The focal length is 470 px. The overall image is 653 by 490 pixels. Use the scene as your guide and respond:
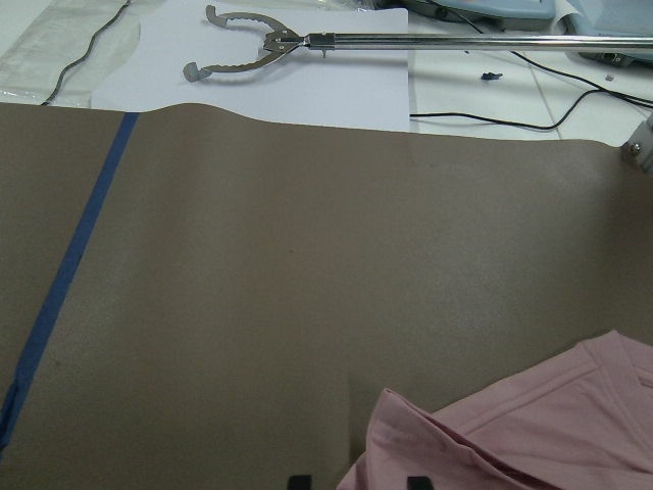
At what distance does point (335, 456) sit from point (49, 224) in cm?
20.8

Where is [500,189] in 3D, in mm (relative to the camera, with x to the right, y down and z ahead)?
(119, -40, 325)

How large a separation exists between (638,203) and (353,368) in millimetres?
239

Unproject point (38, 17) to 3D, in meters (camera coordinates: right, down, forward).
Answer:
(-0.383, -0.305, 0.626)

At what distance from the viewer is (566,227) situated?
1.015ft

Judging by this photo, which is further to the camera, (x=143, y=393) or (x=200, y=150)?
(x=200, y=150)

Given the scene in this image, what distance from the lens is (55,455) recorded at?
203 millimetres

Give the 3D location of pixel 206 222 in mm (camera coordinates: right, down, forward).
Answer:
(-73, -16, 287)

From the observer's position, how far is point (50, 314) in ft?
0.795

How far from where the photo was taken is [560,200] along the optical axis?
12.75 inches

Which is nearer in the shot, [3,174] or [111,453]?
[111,453]

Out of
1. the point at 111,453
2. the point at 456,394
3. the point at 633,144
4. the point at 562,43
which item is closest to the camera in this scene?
the point at 111,453

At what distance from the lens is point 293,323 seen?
0.251 meters

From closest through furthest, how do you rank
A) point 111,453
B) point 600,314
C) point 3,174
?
point 111,453, point 600,314, point 3,174

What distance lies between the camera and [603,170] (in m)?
0.345

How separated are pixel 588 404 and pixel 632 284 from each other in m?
0.091

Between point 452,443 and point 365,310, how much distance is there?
0.258 feet

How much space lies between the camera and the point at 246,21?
24.72 inches

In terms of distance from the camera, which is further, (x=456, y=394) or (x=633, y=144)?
(x=633, y=144)

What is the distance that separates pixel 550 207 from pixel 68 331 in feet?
0.982

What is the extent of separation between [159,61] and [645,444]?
582 millimetres

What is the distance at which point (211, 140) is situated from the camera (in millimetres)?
331

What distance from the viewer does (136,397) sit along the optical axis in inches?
8.70
